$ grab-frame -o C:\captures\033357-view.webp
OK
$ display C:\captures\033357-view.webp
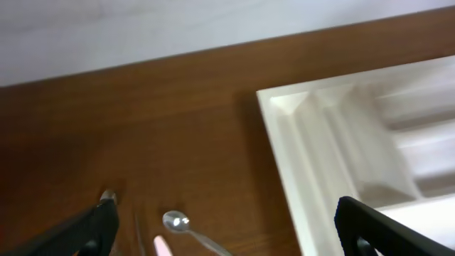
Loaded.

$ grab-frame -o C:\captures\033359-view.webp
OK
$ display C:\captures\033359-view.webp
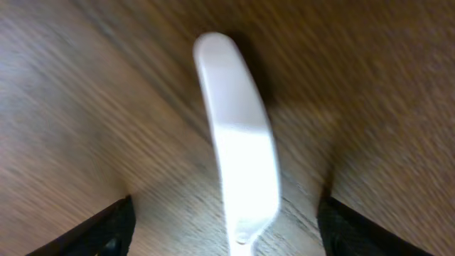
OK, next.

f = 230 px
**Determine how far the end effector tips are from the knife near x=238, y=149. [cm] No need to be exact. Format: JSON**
{"answer_cm": 3}

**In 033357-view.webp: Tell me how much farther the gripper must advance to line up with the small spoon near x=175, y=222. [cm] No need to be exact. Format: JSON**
{"answer_cm": 18}

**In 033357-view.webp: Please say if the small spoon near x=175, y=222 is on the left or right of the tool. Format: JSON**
{"answer": "left"}

